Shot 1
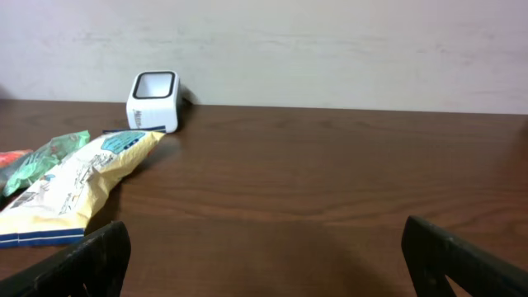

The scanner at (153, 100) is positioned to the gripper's left.
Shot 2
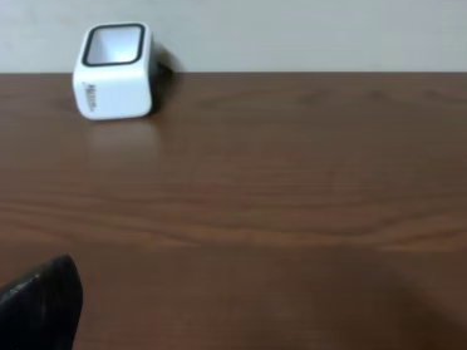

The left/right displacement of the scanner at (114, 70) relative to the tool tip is 19 cm to the left.
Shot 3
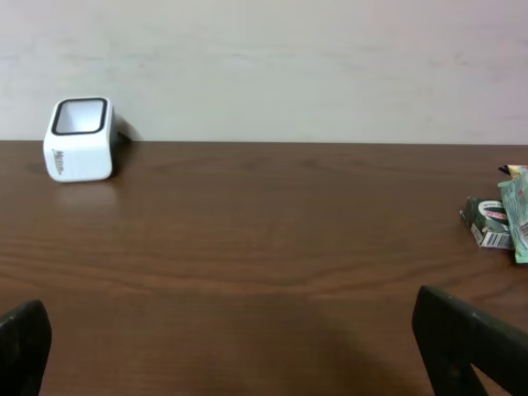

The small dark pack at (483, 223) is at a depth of 38 cm.
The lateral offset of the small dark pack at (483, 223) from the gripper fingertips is 28 cm to the right.
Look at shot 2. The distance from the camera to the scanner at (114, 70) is 47 cm.
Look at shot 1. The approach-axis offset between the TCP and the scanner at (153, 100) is 38 cm.
